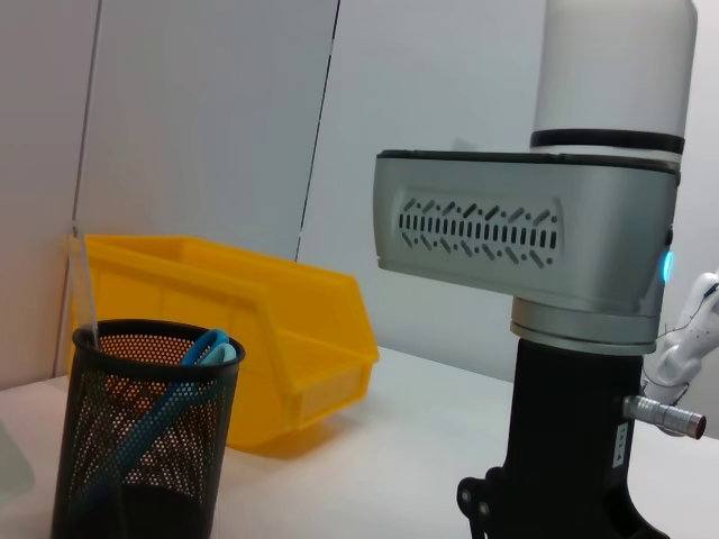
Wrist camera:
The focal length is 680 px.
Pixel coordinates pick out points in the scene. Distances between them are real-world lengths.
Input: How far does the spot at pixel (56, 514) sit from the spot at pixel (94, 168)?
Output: About 12.2 inches.
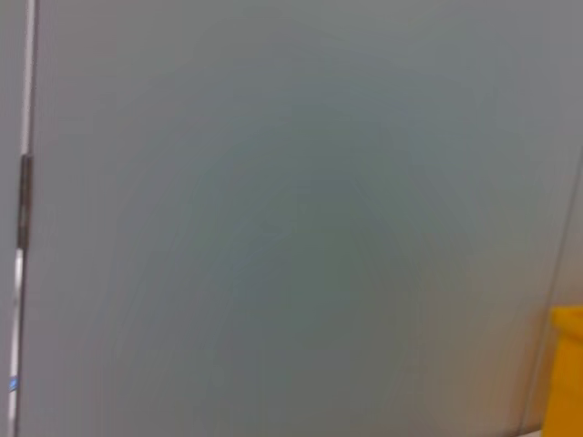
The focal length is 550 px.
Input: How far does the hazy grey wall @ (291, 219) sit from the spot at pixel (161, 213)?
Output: About 3.0 inches.
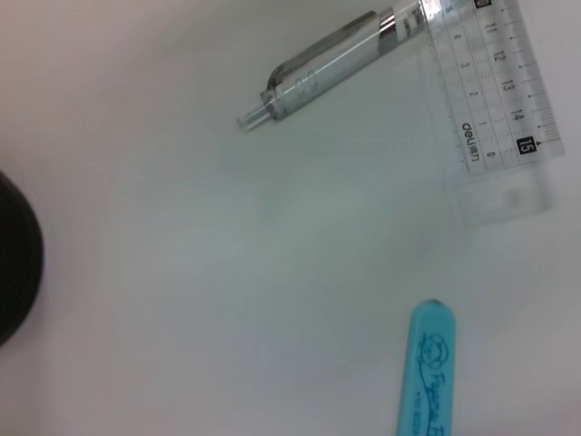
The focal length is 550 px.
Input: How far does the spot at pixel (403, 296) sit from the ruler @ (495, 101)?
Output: About 2.9 inches.
